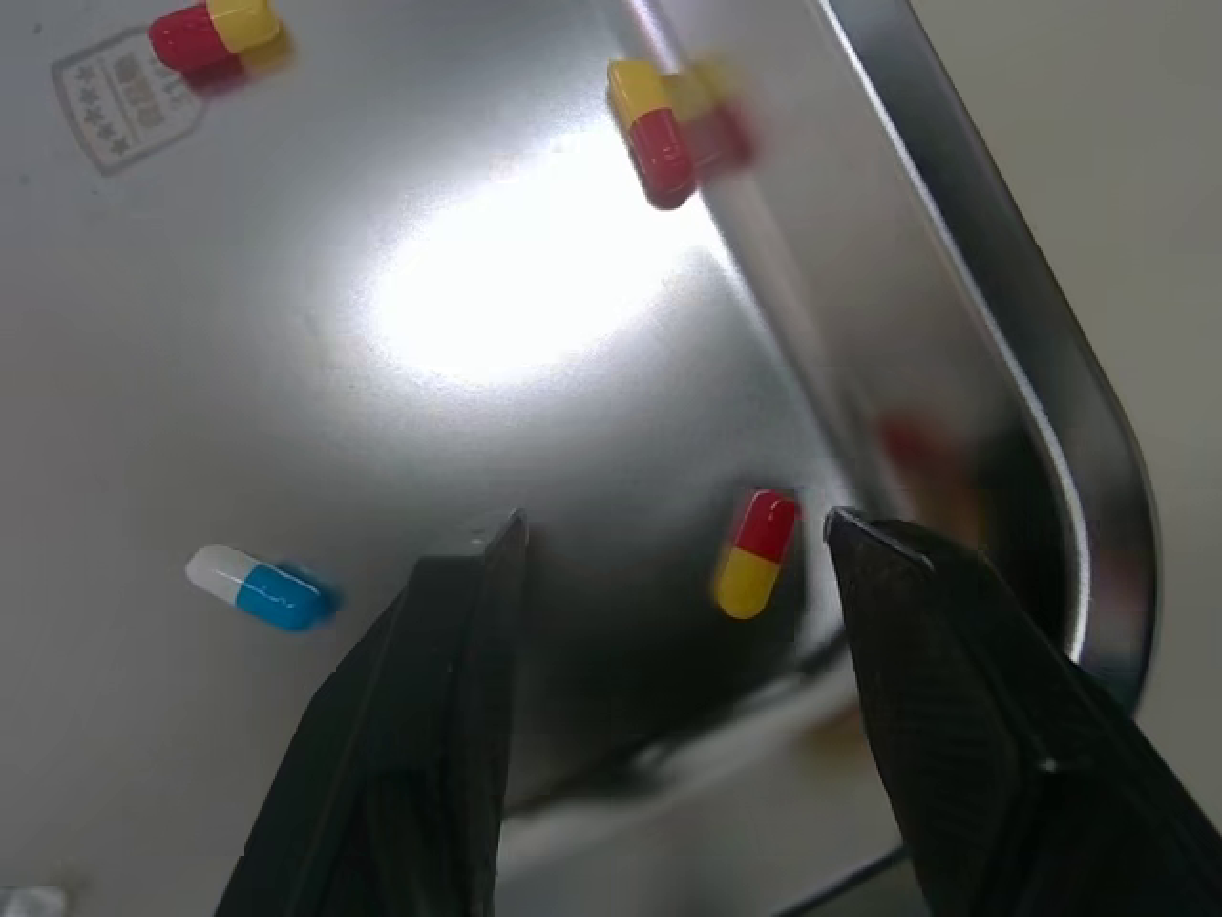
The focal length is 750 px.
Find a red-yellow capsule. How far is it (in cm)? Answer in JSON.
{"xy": [749, 572], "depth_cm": 11.4}
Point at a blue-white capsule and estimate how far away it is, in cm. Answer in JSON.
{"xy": [281, 600], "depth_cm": 11.3}
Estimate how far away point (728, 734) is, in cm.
11.3
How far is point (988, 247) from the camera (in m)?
0.096
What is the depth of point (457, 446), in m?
0.117
